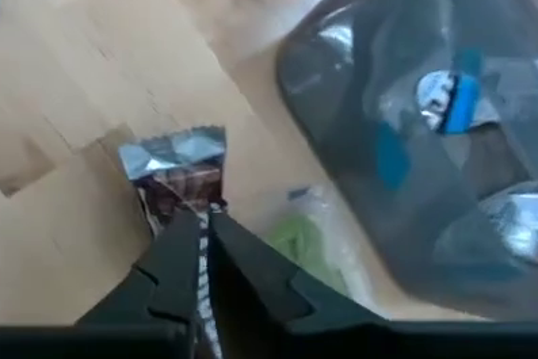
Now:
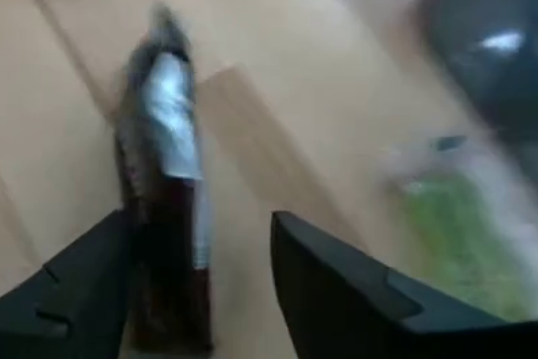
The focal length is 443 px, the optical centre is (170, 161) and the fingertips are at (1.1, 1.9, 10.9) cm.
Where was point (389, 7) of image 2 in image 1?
[255, 58]
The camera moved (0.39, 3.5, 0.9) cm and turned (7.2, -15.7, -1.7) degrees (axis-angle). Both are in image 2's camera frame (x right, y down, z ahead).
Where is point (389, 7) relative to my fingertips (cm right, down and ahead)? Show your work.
In image 1: (255, 58)
Lens distortion: small
Without the rotation = (255, 58) rotated by (-7.2, 15.7, 1.7) degrees = (391, 113)
Disparity in y = 113 - 7 = 106 px
Pixels from centre = 113 - 161 = -48 px
Depth = (focal length × move down - pixels from centre × move ahead) / disparity = (443 × 3.5 - (-48) × 0.9) / 106 = (1550.5 - (-43.2)) / 106 = 1593.7 / 106 = 15.0 cm
Right of the camera = (x - centre x) × depth / focal length = (389 - 170) × 15.0 / 443 = 7.4 cm
Down from the camera = (y - centre y) × depth / focal length = (7 - 161) × 15.0 / 443 = -5.2 cm
Offset = (right, down, depth) - fingertips = (7.4, -5.2, 15.0) - (1.1, 1.9, 10.9) = (6.3, -7.1, 4.1) cm
If I closed now, would that point be between the fingertips? no
